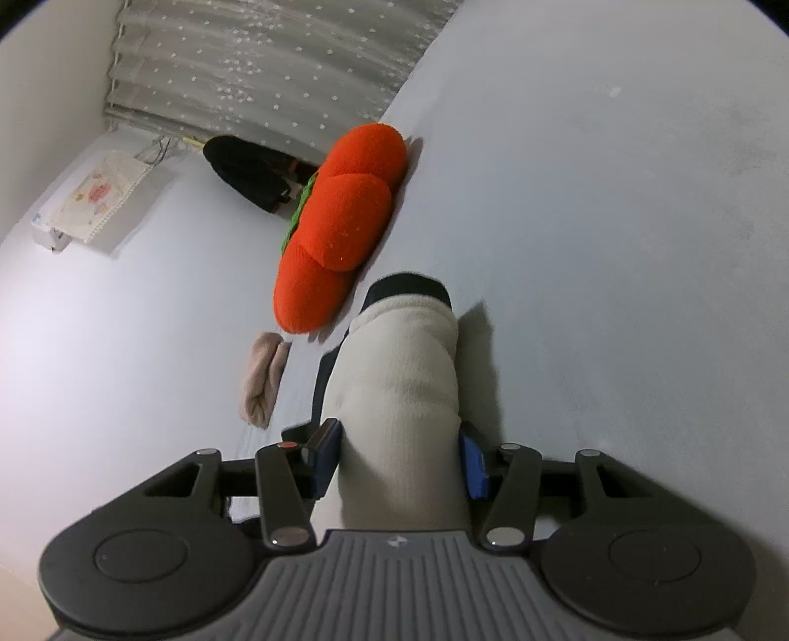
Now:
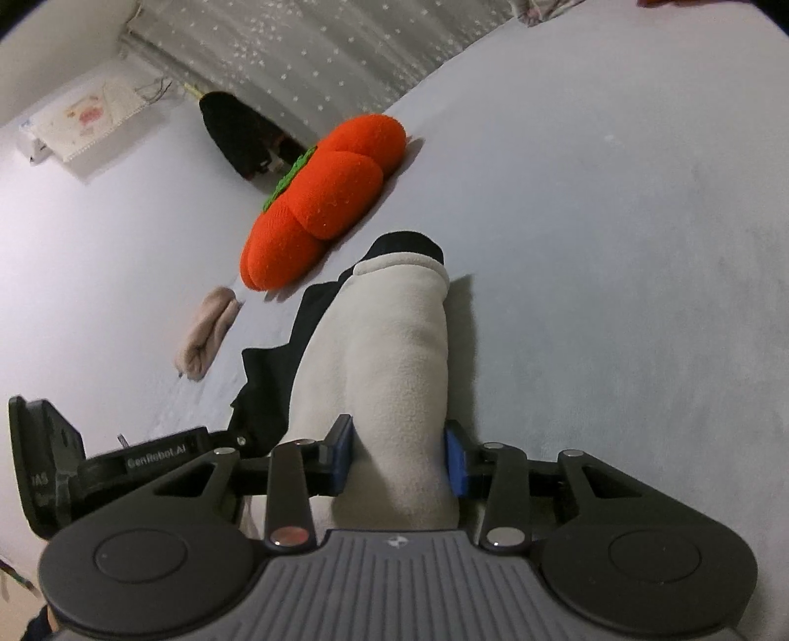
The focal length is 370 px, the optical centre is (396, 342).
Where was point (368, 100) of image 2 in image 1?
[367, 106]
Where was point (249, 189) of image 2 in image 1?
[276, 221]
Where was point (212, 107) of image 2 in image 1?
[217, 153]
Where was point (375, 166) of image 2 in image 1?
[378, 182]
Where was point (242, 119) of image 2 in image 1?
[250, 156]
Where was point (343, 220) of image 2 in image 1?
[361, 247]
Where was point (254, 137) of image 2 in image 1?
[267, 170]
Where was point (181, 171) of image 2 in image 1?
[205, 221]
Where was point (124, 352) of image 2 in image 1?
[191, 407]
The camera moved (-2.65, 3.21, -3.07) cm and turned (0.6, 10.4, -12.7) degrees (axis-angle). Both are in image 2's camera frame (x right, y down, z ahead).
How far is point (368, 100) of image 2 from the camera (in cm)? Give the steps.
Same point in image 1: (367, 106)
Lens distortion: too large to triangulate
Depth ≈ 202.0 cm
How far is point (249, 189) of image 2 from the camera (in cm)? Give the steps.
Same point in image 1: (276, 221)
Lens distortion: too large to triangulate
Depth ≈ 235.7 cm
